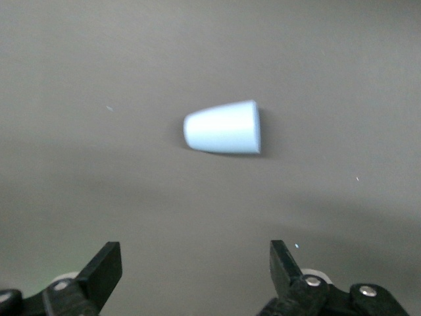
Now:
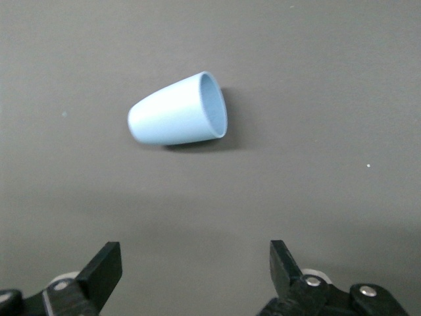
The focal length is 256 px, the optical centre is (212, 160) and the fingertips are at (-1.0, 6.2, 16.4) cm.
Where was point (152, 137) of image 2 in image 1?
[203, 145]
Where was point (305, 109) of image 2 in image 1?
[319, 133]
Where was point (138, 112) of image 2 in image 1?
[197, 126]
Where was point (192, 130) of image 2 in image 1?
[240, 145]
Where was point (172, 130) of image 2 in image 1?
[224, 143]
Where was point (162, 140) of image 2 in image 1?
[211, 148]
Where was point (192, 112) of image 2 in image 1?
[245, 135]
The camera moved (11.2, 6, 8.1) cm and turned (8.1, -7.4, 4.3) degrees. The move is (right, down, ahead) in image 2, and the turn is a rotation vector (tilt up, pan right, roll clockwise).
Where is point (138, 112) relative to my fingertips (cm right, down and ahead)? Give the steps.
In image 1: (197, 126)
Lens distortion: small
With the camera's turn undone = (197, 126) rotated by (-8.1, 7.4, -4.3) degrees = (229, 162)
Parallax in x = 229 - 138 = 91 px
Pixels from centre = 229 - 212 = 17 px
Depth = (focal length · move right - pixels from centre · move ahead) / parallax = (256 · 11.2 - 17 · 8.1) / 91 = (2867.2 - 137.7) / 91 = 2729.5 / 91 = 30.0 cm
Right of the camera = (x - centre x) · depth / focal length = (138 - 212) · 30.0 / 256 = -8.7 cm
Down from the camera = (y - centre y) · depth / focal length = (112 - 160) · 30.0 / 256 = -5.6 cm
From the fingertips = (right, down, depth) - fingertips = (-8.7, -5.6, 30.0) - (-1.0, 6.2, 16.4) = (-7.7, -11.8, 13.6) cm
Between the fingers? no
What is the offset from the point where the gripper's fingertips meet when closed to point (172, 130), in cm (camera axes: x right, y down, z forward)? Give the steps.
In image 1: (224, 143)
Lens distortion: small
With the camera's turn undone = (224, 143) rotated by (-8.1, 7.4, -4.3) degrees = (258, 177)
Parallax in x = 258 - 172 = 86 px
Pixels from centre = 258 - 212 = 46 px
Depth = (focal length · move right - pixels from centre · move ahead) / parallax = (256 · 11.2 - 46 · 8.1) / 86 = (2867.2 - 372.6) / 86 = 2494.6 / 86 = 29.0 cm
Right of the camera = (x - centre x) · depth / focal length = (172 - 212) · 29.0 / 256 = -4.5 cm
Down from the camera = (y - centre y) · depth / focal length = (130 - 160) · 29.0 / 256 = -3.4 cm
From the fingertips = (right, down, depth) - fingertips = (-4.5, -3.4, 29.0) - (-1.0, 6.2, 16.4) = (-3.5, -9.6, 12.6) cm
Between the fingers? no
